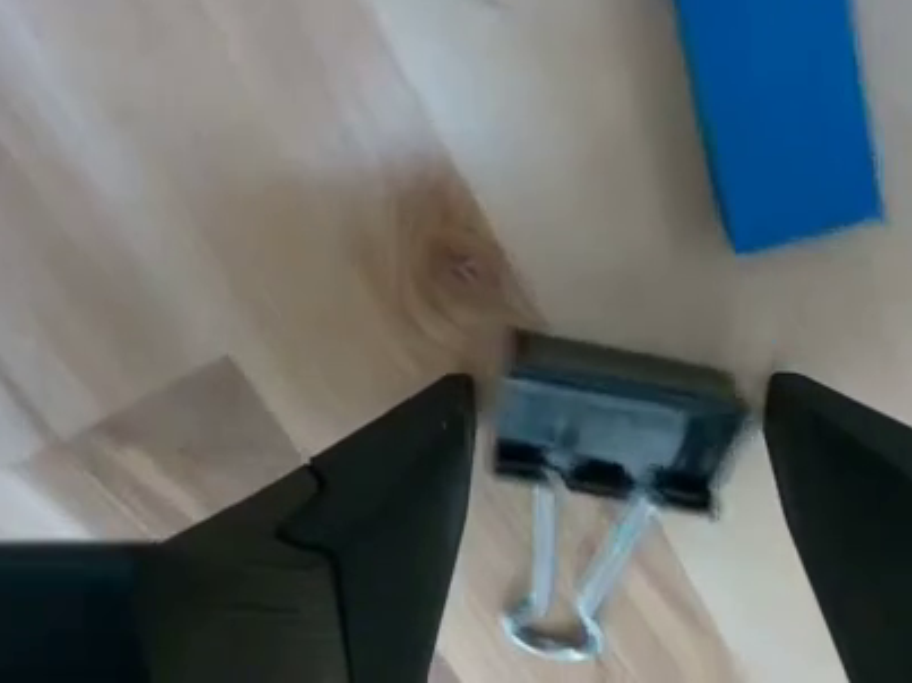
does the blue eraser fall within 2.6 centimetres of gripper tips No.
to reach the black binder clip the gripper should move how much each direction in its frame 0.2 centimetres to the left, 0.1 centimetres down and 0.5 centimetres back, relative to the hand.
